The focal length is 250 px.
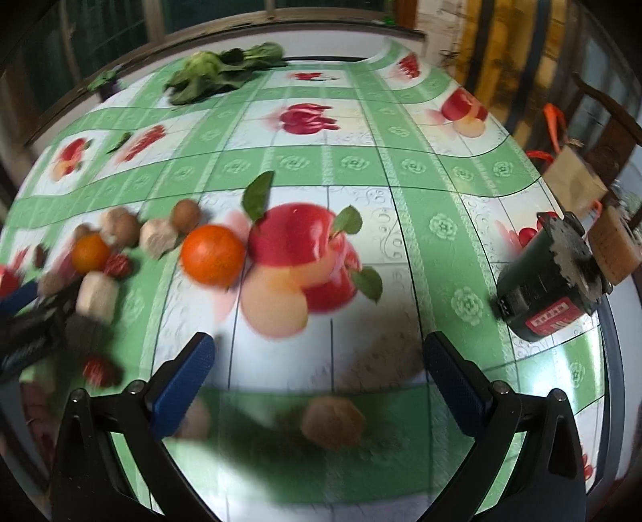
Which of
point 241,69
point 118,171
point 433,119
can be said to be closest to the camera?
point 118,171

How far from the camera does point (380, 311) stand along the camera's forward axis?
121mm

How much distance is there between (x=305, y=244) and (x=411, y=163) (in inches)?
4.90

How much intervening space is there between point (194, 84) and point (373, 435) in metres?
0.472

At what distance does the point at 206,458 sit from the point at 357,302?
0.110m

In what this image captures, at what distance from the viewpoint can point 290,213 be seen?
0.513 ft

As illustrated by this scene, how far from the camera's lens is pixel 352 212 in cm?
15.7

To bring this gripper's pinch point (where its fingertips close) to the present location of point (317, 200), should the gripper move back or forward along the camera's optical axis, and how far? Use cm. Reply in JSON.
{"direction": "forward", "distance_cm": 3.3}

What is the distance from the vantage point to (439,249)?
0.142m

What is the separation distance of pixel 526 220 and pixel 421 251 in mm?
116

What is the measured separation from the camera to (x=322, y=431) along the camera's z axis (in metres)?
0.091

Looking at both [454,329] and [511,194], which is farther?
[511,194]

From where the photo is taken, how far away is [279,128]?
22.1cm

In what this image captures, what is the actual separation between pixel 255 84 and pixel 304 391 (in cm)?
43.3

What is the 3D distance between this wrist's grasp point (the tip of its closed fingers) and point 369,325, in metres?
0.027

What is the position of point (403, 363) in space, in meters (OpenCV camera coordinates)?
(0.041, 0.047, 0.107)

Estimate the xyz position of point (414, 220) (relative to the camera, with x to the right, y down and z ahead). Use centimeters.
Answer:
(6.4, -3.0, 15.4)

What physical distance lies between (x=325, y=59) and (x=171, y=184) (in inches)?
19.99

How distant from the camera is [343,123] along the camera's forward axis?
228mm

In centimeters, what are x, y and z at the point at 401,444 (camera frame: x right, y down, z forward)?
(3.8, 8.1, 8.5)

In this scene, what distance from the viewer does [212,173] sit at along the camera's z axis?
0.182m

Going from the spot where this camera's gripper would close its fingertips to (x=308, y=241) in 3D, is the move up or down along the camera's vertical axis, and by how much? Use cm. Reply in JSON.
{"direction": "up", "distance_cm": 5.0}

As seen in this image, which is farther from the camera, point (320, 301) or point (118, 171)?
point (118, 171)

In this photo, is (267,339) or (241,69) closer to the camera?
(267,339)

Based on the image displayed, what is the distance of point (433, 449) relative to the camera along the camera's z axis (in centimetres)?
8.2

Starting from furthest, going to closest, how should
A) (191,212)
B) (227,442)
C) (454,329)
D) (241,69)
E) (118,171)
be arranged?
(241,69) > (118,171) > (191,212) > (454,329) > (227,442)

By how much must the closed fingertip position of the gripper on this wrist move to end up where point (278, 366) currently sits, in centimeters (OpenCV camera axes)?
(-2.0, 1.1, -2.2)
